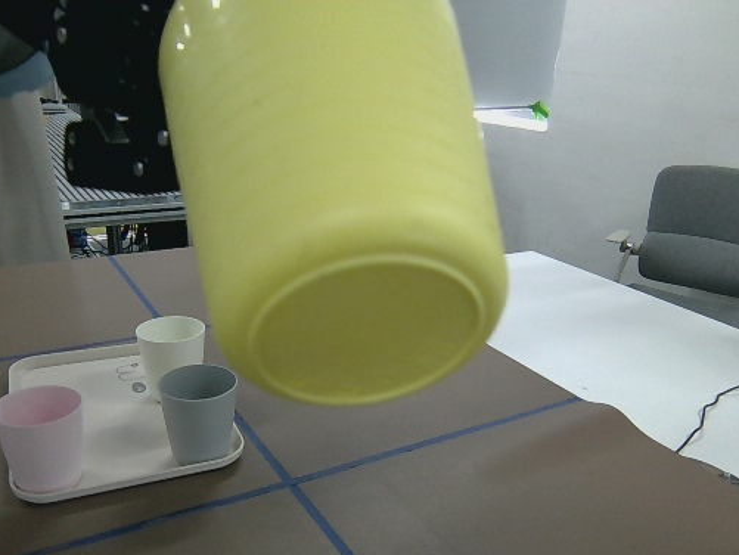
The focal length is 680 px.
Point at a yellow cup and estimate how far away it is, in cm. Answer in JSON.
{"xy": [378, 232], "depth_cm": 15.2}
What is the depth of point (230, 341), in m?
0.173
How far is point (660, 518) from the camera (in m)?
0.635
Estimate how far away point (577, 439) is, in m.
0.758
